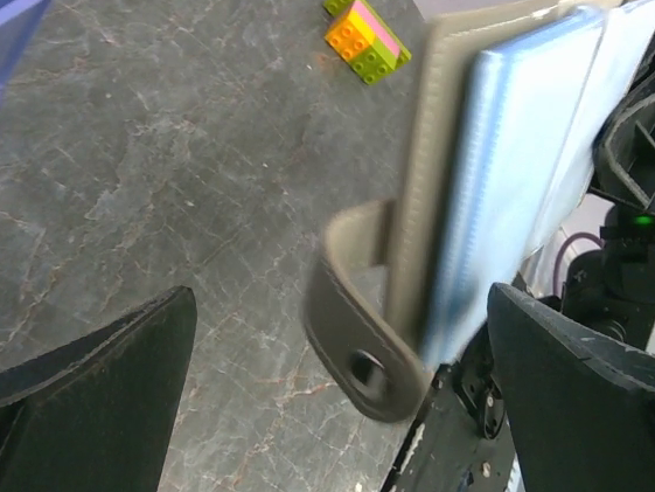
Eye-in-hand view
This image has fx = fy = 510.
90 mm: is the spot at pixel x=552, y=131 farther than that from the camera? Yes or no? Yes.
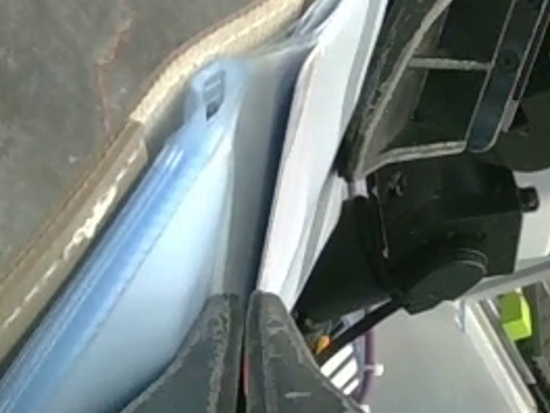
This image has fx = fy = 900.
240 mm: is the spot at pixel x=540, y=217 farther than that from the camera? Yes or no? Yes.
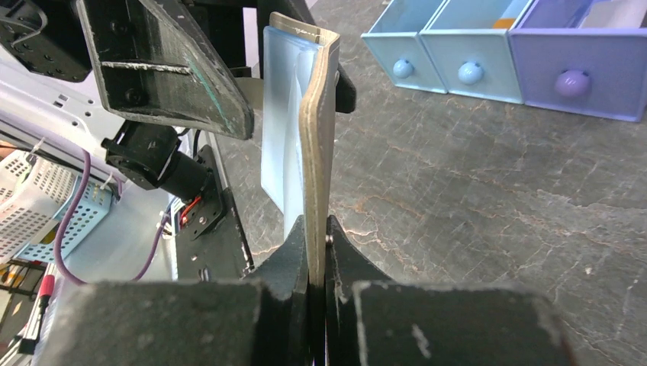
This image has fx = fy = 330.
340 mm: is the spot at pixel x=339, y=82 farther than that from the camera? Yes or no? No.
